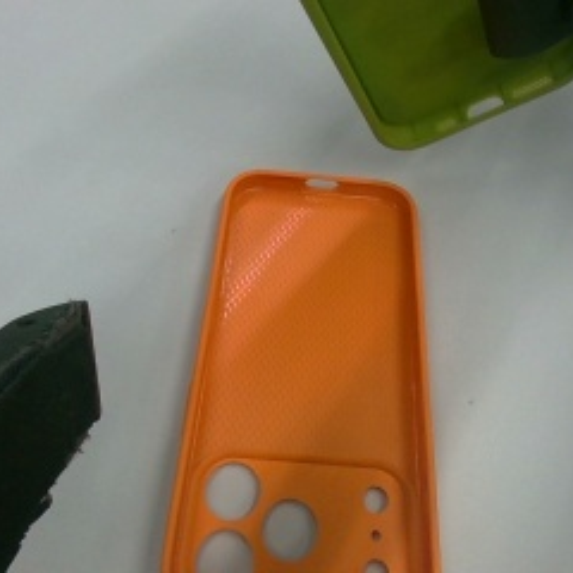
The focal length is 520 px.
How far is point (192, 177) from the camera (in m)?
0.213
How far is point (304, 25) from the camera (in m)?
0.262
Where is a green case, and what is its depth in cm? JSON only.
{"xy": [428, 82], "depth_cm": 17.2}
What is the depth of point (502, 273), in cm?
20.1
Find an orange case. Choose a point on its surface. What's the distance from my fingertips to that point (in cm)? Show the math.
Where the fingertips would meet: pixel (345, 321), depth ≈ 11.4 cm
Orange case: pixel (309, 411), depth ≈ 16.9 cm
Ahead = object depth - fingertip depth = 16.9 - 11.4 = 5.5 cm
Right of the fingertips ≈ -0.7 cm
Down from the fingertips ≈ 3.3 cm
Straight-line distance = √(ahead² + right² + down²) = √(5.5² + (-0.7)² + 3.3²) = 6.5 cm
